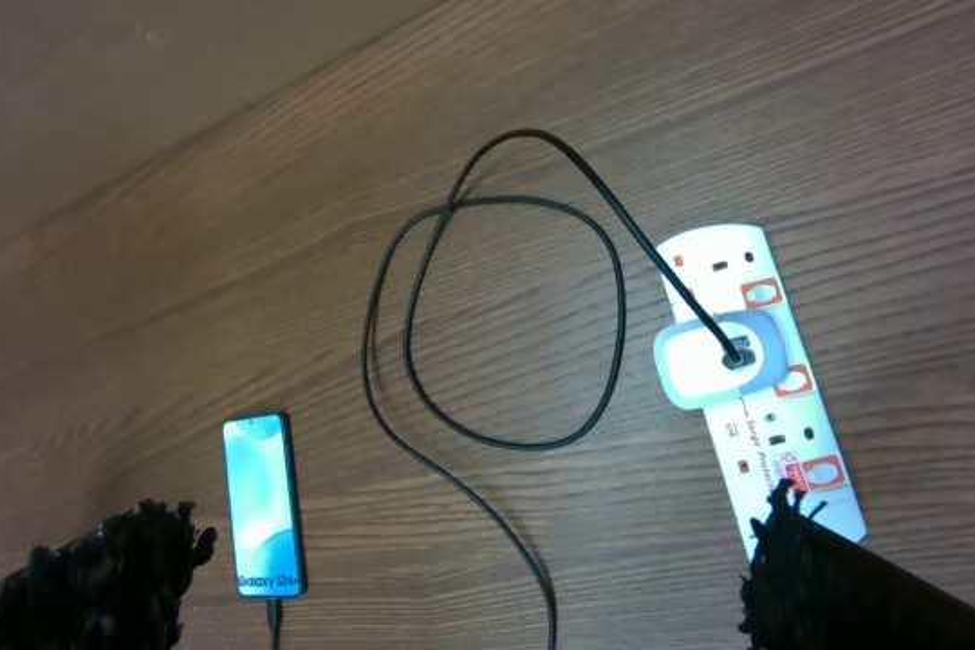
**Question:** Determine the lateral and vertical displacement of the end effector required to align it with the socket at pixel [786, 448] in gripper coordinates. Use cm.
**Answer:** Right: 18.0cm, down: 13.8cm.

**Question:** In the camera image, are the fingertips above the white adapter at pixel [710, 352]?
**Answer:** No.

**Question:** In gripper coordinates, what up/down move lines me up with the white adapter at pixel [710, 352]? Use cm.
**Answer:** Down: 8.3cm.

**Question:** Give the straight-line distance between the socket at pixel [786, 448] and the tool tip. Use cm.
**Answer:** Approx. 30.9cm.

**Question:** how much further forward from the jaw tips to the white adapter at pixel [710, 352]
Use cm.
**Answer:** Approx. 22.5cm.

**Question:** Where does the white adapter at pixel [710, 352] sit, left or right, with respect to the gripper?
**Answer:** Right.

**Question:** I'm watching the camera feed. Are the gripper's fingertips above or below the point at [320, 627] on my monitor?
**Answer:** Above.

